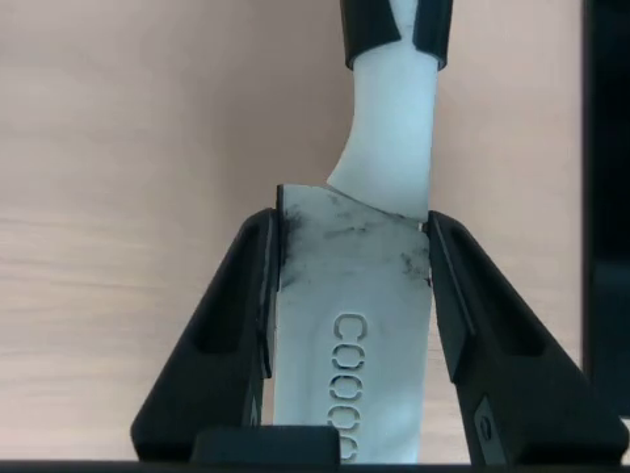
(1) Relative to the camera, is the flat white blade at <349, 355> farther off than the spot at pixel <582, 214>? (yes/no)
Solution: No.
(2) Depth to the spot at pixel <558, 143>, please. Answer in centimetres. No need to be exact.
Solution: 22cm.
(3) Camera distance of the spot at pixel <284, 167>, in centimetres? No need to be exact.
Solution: 22cm.
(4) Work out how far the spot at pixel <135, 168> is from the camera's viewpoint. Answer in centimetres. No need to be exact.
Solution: 22cm.
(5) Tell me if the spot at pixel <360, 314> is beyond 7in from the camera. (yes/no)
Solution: No.
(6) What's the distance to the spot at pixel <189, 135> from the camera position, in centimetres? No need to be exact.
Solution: 22cm.
